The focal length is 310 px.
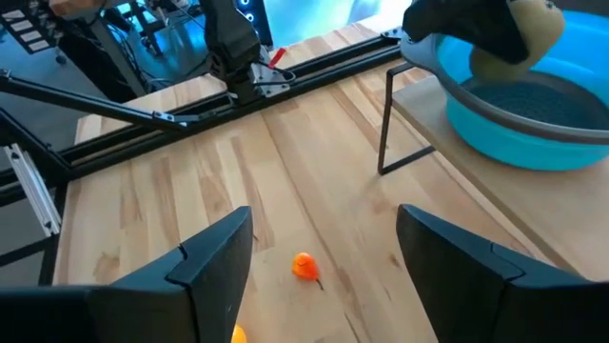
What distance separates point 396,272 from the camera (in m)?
0.378

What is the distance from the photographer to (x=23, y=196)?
1.792 ft

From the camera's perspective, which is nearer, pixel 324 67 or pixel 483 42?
pixel 483 42

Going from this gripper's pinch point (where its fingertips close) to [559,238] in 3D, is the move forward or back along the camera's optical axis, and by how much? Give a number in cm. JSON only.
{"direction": "forward", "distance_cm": 12.3}

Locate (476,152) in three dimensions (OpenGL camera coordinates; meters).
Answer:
(0.163, 0.016, -0.290)

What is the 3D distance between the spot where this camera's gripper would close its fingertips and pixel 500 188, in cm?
22.3

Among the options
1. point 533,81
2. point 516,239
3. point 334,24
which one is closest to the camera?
point 533,81

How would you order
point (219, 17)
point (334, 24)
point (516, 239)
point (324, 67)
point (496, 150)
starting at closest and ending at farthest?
1. point (496, 150)
2. point (516, 239)
3. point (219, 17)
4. point (324, 67)
5. point (334, 24)

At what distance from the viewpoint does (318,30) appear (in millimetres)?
2408

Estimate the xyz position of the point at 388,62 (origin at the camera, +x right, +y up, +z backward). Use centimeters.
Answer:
(17.7, 22.0, -63.6)

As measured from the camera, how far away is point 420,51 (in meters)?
0.267

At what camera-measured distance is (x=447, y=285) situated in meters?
0.077

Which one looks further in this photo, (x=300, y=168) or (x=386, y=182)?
(x=300, y=168)

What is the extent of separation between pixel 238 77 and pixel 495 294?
546mm

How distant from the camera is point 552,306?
1.92 inches

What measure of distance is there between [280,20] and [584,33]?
8.673 ft

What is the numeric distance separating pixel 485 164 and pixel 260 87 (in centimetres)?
42.9

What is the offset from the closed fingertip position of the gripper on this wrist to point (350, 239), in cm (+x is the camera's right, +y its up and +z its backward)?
(5.4, -7.4, -30.4)

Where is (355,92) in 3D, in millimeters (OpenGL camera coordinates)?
(102, 148, -596)

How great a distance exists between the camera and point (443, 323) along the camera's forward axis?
80 millimetres

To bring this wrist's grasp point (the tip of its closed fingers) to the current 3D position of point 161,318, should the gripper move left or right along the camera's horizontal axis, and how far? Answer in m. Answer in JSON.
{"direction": "left", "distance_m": 0.033}

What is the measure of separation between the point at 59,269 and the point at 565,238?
0.602m

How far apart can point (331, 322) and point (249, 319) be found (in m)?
0.097

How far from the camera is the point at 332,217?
43.8cm

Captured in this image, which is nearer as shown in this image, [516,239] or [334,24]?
[516,239]

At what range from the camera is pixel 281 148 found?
53.5 centimetres

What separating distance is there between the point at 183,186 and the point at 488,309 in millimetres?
509
